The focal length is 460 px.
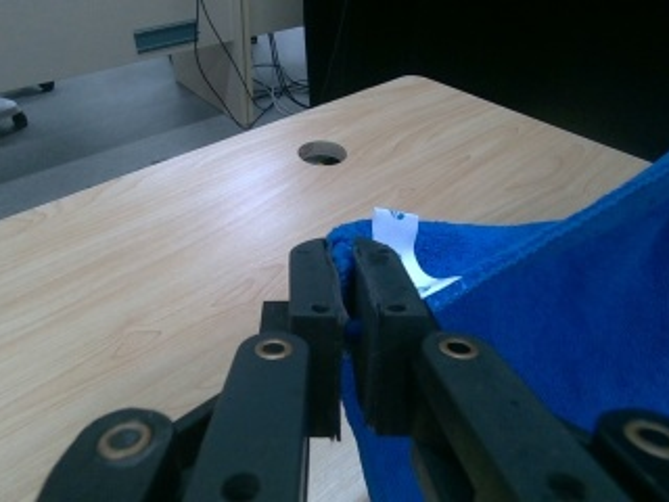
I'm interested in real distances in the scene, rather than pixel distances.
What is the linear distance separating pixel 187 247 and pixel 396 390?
290 mm

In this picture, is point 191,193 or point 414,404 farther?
point 191,193

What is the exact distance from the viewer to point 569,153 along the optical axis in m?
0.49

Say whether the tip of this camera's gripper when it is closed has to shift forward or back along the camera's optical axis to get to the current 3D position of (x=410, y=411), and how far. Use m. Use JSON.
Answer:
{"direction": "back", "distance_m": 0.035}

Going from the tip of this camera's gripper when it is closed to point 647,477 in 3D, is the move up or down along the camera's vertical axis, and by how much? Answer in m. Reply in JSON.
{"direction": "down", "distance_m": 0.017}

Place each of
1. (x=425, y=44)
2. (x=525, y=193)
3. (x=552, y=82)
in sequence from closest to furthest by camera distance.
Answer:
(x=525, y=193)
(x=552, y=82)
(x=425, y=44)

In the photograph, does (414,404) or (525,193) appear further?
(525,193)

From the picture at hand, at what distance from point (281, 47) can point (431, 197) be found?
2043 millimetres

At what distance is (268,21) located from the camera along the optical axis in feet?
5.22

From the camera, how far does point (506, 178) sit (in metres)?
0.45

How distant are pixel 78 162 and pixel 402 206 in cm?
142.8

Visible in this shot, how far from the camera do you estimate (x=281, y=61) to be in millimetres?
2103

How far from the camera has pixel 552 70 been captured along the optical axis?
3.792 ft

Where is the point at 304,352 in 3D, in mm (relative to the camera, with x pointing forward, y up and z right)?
(70, -16, -5)

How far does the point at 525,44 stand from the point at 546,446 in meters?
1.33

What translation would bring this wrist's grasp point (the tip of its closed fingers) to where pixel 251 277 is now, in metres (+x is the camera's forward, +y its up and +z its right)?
(0.209, -0.011, -0.059)

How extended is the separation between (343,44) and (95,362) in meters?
1.45

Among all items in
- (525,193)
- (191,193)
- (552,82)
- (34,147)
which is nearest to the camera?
(191,193)

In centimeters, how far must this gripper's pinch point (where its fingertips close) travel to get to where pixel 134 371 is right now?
19.6

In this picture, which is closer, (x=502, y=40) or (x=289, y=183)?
(x=289, y=183)

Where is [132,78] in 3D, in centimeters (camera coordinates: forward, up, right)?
(199.2, 79.0, -92.4)

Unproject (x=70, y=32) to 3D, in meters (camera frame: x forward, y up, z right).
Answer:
(1.179, 0.602, -0.728)

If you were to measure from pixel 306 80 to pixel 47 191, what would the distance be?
1172 millimetres

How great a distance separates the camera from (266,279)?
1.058ft

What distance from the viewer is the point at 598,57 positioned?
42.09 inches

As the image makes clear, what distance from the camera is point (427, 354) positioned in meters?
0.07

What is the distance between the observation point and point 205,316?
11.50 inches
